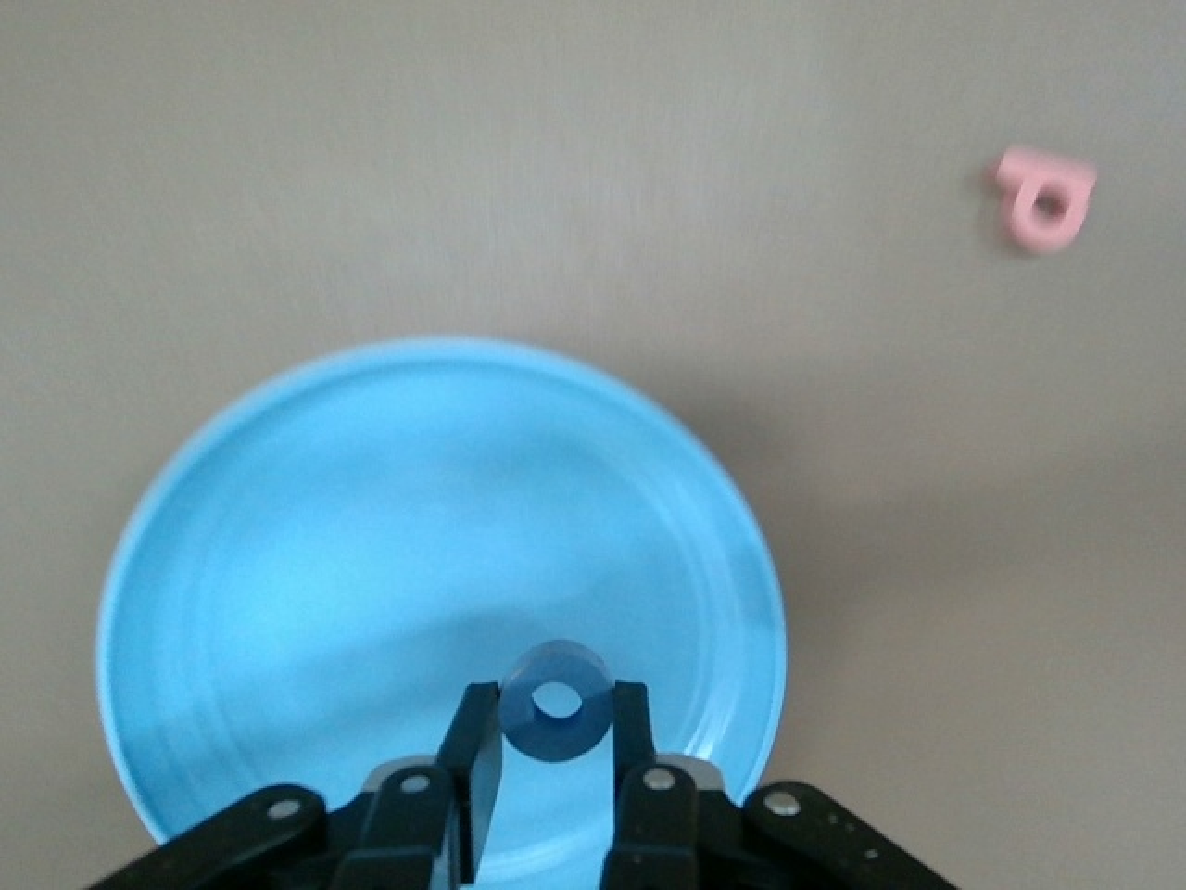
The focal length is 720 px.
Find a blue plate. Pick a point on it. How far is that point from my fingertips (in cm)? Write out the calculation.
Where the fingertips would meet: pixel (553, 725), depth ≈ 16.4 cm
Blue plate: pixel (404, 514), depth ≈ 21.9 cm
Ahead = object depth - fingertip depth = 21.9 - 16.4 = 5.5 cm
Right of the fingertips ≈ -4.9 cm
Down from the fingertips ≈ -4.4 cm
Straight-line distance = √(ahead² + right² + down²) = √(5.5² + (-4.9)² + (-4.4)²) = 8.6 cm
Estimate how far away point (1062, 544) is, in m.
0.248
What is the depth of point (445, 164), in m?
0.210
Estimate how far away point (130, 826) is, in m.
0.233
